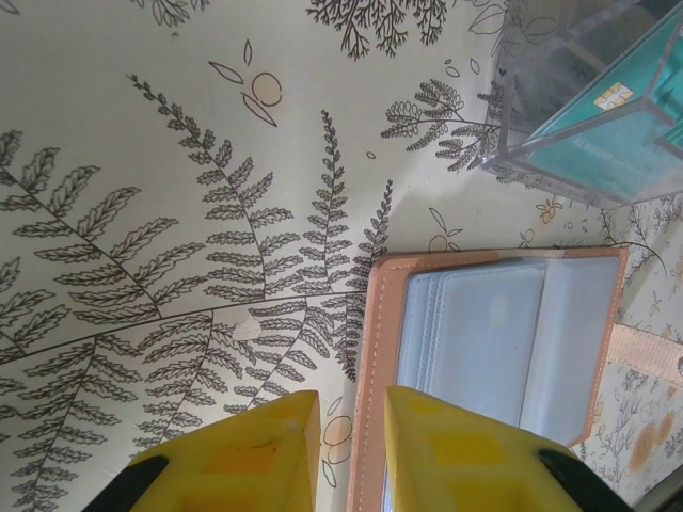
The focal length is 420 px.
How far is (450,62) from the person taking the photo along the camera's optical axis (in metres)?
0.125

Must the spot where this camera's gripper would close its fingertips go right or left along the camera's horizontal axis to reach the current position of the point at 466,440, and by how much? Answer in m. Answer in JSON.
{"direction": "right", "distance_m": 0.019}

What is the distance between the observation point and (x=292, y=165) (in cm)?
10.3

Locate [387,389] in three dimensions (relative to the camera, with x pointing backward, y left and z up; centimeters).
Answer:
(-8.9, -0.9, -2.8)

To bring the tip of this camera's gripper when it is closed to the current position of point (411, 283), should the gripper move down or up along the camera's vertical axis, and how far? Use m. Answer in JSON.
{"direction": "up", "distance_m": 0.026}

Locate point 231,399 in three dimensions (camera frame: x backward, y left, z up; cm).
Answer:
(-10.6, 2.9, -3.7)

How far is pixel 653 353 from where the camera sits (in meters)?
0.207

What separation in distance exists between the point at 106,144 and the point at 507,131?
0.403ft

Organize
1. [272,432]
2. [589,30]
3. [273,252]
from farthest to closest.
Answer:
1. [589,30]
2. [273,252]
3. [272,432]

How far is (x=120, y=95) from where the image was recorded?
80 millimetres

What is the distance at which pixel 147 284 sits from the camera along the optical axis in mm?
89

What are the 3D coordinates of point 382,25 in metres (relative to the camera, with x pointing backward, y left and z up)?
(-0.109, -0.010, 0.061)

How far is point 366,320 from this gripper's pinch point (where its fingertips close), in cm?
3.2

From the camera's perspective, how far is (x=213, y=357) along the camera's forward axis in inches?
3.99

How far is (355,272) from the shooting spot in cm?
12.1

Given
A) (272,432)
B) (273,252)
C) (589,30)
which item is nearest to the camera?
(272,432)

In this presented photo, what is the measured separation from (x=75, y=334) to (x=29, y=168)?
3.3 centimetres

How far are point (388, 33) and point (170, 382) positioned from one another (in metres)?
0.104

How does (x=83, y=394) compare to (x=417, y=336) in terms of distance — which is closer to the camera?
(x=83, y=394)

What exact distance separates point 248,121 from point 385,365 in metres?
0.079

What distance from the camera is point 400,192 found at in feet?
0.407

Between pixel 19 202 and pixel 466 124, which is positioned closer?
pixel 19 202

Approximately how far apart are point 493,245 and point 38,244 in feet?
0.450

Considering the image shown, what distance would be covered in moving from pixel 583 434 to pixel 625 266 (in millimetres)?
90

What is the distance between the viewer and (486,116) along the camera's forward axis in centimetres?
13.9

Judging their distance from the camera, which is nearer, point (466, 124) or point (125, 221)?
point (125, 221)

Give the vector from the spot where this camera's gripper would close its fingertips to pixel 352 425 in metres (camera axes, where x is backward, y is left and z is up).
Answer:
(-0.039, -0.001, -0.020)
